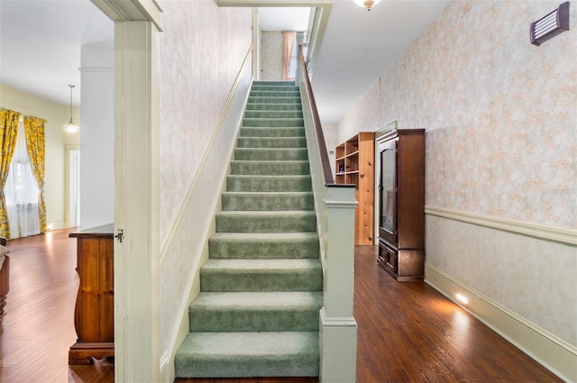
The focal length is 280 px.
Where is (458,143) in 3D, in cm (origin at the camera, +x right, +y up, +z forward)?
(167, 47, 276)

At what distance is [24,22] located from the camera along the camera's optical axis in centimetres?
346

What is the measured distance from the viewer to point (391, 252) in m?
3.52

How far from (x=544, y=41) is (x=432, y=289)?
241 cm

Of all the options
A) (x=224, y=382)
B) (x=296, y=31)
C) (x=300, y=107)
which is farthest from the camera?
(x=296, y=31)

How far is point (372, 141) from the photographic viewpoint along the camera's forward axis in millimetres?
5277

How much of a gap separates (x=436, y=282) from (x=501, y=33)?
7.93ft

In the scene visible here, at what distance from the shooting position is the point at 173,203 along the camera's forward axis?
169 centimetres

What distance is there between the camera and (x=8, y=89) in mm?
5684

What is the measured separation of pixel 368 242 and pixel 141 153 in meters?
4.69

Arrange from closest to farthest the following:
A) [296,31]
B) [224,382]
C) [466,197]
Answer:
[224,382]
[466,197]
[296,31]

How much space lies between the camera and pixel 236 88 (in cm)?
370

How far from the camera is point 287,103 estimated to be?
5.00 metres

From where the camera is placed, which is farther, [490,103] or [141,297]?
[490,103]

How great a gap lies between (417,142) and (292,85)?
341 centimetres

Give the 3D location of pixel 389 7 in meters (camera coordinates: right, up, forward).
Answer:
(1.04, 1.90, 2.90)

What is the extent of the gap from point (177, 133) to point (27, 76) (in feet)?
18.5

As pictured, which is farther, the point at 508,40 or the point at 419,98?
the point at 419,98

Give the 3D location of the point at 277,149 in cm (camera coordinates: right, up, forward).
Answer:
(-14, 53, 350)

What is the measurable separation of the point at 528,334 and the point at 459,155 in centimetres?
157

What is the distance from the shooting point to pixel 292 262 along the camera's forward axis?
2248 millimetres

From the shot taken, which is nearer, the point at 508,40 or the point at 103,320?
the point at 103,320

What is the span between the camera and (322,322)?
1.61 meters
